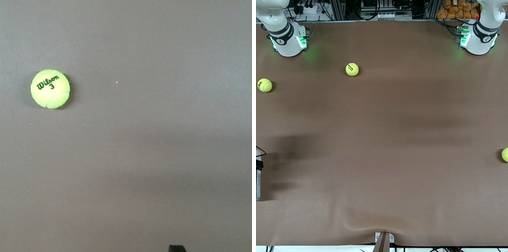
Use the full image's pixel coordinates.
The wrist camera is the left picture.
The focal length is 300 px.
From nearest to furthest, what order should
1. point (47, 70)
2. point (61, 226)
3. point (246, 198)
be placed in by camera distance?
point (47, 70)
point (61, 226)
point (246, 198)

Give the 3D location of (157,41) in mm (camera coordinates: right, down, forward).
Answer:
(58, -158, 579)

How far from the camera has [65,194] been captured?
58.7 centimetres

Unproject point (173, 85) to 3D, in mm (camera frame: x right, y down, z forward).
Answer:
(89, -76, 591)

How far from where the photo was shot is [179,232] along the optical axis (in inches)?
24.48

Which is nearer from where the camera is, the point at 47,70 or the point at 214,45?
the point at 47,70

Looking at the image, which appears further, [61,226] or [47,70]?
[61,226]

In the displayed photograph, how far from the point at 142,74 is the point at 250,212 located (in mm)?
365

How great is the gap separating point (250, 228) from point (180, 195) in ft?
0.567

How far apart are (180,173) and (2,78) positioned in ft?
1.292

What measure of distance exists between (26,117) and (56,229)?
9.29 inches

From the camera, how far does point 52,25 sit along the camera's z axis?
1.818 feet

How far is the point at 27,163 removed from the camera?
0.572 m

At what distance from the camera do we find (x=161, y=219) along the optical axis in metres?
0.615

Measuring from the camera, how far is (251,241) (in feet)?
2.107

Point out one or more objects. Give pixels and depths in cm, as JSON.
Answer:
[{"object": "ball", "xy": [51, 88], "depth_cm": 50.4}]

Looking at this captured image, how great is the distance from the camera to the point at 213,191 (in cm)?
62.1

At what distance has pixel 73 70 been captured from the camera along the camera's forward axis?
56.6 cm
